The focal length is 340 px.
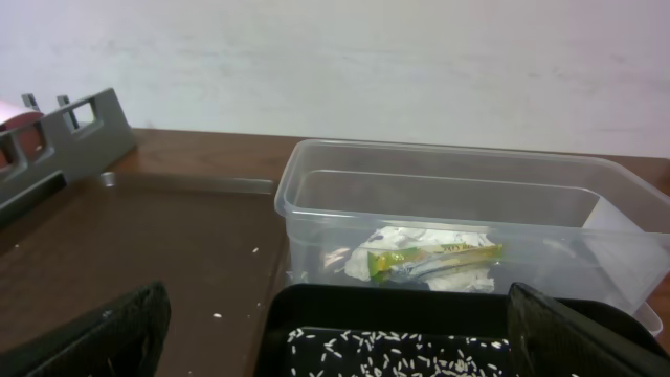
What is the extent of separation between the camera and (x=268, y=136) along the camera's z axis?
0.62 meters

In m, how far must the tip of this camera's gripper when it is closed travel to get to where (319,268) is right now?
0.20

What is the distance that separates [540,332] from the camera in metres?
0.08

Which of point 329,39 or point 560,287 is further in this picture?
point 329,39

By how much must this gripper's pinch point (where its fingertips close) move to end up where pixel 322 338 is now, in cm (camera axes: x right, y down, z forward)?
(-0.7, 8.6, 17.6)

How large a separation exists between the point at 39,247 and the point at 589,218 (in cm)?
57.6

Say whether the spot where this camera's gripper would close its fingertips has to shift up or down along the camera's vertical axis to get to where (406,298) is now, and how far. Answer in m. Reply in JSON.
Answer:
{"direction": "down", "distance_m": 0.053}

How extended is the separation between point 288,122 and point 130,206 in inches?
11.23

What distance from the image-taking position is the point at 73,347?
0.205 ft

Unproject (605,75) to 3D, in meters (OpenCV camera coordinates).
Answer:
(0.419, -0.170, 0.515)

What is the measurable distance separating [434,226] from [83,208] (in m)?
0.41

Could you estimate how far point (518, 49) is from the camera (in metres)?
0.51

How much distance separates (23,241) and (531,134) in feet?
2.32

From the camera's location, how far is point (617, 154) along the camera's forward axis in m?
0.57

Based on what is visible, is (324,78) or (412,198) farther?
(324,78)

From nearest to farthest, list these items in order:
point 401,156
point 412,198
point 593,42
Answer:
point 401,156 < point 412,198 < point 593,42

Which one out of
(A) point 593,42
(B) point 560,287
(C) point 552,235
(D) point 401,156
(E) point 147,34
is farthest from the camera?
(E) point 147,34

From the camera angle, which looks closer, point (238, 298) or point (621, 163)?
point (238, 298)

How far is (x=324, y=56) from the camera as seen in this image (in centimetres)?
53.7

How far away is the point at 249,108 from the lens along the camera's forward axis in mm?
590

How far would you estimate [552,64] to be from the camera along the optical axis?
0.51 metres

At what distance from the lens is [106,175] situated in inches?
17.89

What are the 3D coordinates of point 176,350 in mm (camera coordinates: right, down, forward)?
(-119, 124, 257)

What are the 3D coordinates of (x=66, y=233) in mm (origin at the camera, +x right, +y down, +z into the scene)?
(-290, 50, 367)

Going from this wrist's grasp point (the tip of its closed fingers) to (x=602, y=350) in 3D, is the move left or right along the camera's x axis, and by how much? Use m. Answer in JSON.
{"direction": "right", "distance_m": 0.050}

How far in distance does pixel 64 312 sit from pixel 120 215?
14.0 cm

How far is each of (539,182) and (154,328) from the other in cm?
38.8
